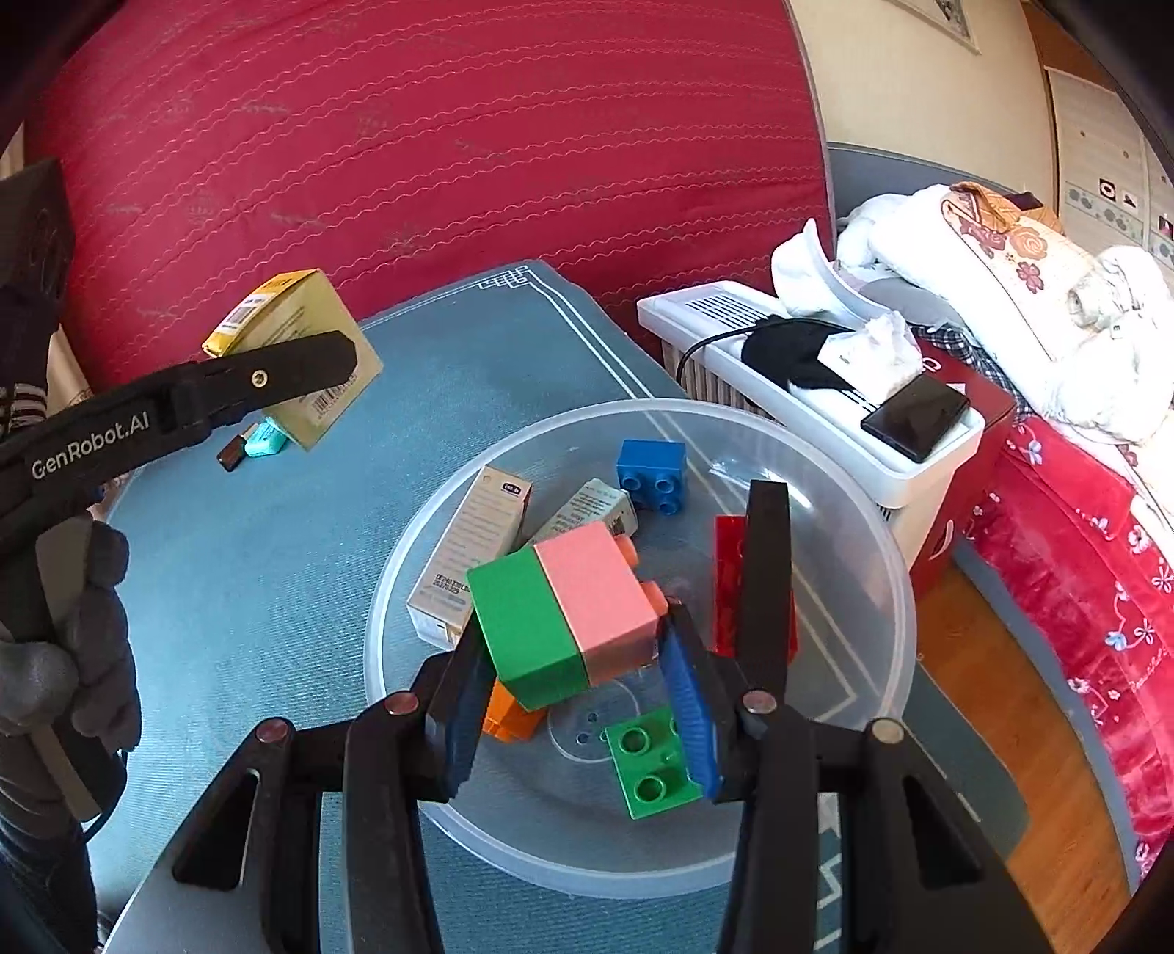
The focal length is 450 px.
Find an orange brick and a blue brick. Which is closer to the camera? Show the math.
Orange brick: pixel (511, 716), depth ≈ 14.8 cm
Blue brick: pixel (653, 473), depth ≈ 21.1 cm
Compare the depths: 14.8 < 21.1
Answer: orange brick
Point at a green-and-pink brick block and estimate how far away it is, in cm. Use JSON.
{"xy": [571, 616], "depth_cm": 9.8}
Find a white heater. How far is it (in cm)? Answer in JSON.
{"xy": [799, 411], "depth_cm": 42.9}
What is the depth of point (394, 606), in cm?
18.8
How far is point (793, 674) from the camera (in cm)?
16.3
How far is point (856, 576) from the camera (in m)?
0.167
